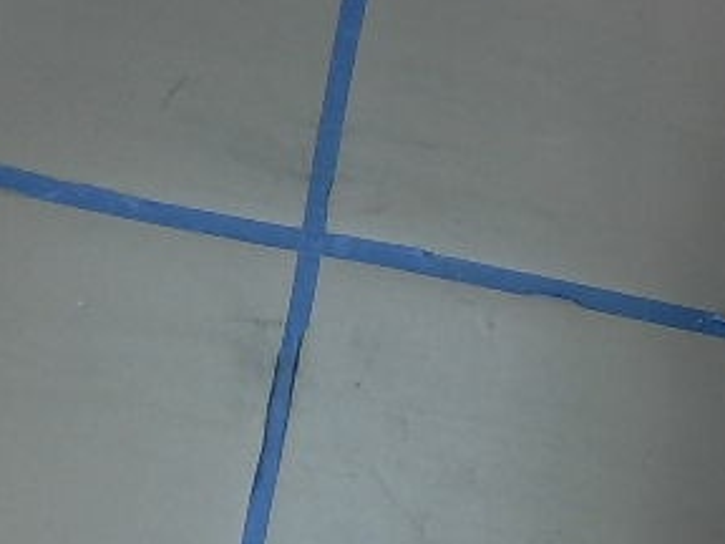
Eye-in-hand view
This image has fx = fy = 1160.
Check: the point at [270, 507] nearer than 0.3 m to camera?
Nope.
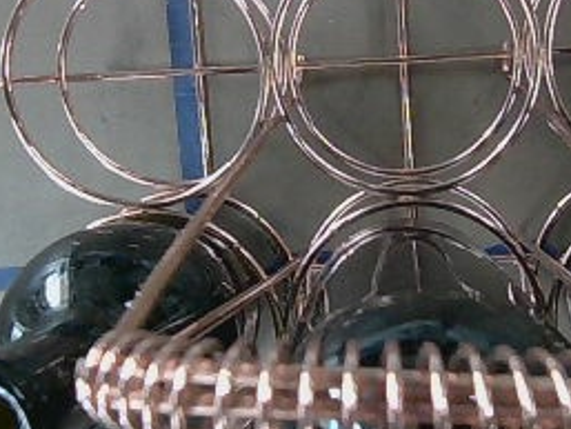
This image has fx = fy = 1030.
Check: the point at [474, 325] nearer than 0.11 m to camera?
Nope.
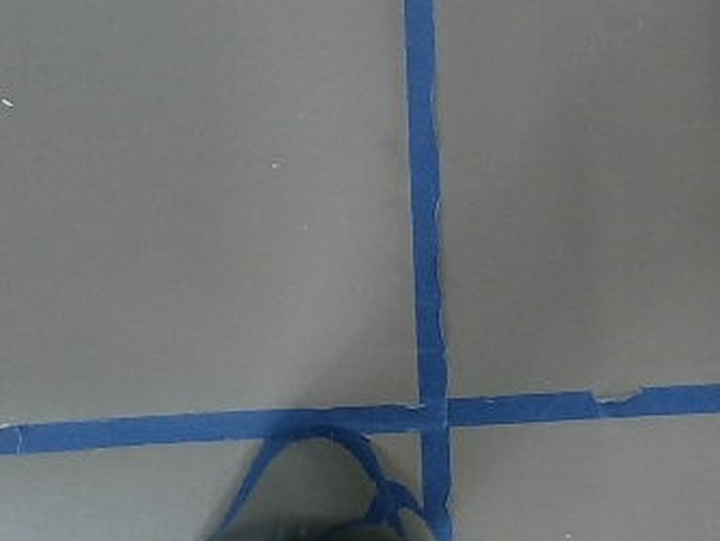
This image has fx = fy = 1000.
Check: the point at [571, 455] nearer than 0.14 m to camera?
Nope.
